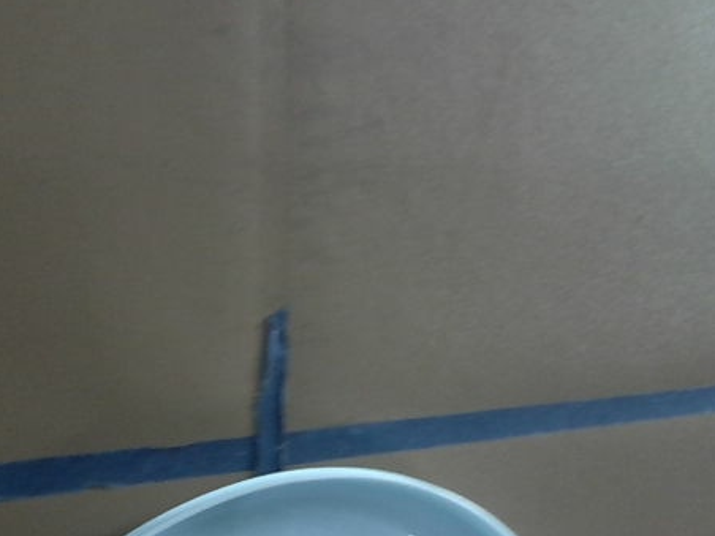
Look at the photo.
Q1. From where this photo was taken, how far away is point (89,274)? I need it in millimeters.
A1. That's 186 mm.

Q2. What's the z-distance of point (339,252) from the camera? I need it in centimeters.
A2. About 21.3 cm.

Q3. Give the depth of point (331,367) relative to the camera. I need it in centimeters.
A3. 21.1 cm.

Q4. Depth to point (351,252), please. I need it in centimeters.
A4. About 21.5 cm.

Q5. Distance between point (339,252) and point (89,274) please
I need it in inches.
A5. 2.7 in or so.

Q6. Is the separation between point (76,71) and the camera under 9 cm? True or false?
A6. False

